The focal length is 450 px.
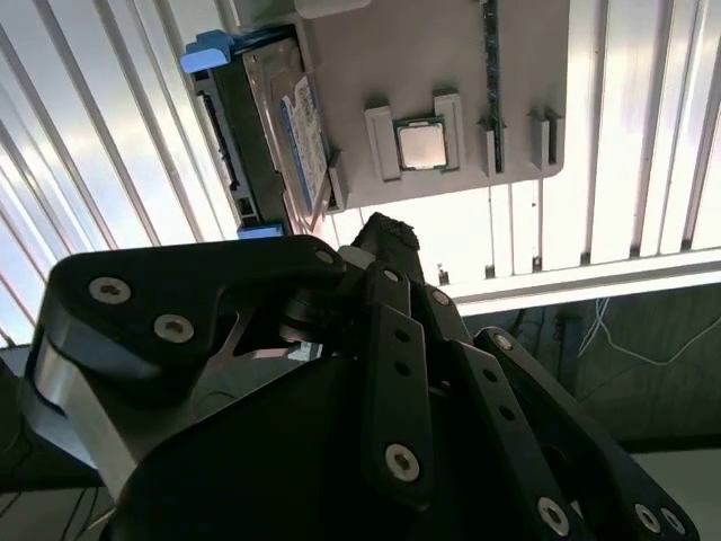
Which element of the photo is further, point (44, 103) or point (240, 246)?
point (44, 103)

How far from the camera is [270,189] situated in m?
0.190

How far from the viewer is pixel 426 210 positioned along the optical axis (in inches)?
14.15

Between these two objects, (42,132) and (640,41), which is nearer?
(640,41)

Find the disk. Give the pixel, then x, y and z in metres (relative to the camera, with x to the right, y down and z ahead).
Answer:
(287, 124), at (-0.034, -0.068, 0.211)

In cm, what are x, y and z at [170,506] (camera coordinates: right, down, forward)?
(-2.3, 2.9, 5.4)

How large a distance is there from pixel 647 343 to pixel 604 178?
4.588 feet

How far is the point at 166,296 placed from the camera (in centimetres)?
8.0

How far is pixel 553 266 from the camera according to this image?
38.1 cm

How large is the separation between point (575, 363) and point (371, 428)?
165.1 cm

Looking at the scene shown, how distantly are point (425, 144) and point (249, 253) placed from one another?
0.785 ft

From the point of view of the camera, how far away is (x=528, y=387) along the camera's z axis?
0.110 metres

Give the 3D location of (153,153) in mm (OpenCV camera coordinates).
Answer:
(-159, -88, 343)

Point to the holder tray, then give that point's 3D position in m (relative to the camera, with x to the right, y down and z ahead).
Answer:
(450, 45), at (0.060, -0.145, 0.290)

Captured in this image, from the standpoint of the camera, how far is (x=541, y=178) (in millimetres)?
344

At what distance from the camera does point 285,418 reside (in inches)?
2.89

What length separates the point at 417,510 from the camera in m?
0.062

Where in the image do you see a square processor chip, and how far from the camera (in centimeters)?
(425, 144), 31.5 centimeters

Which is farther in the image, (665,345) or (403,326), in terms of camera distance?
(665,345)

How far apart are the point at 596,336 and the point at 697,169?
4.165 feet
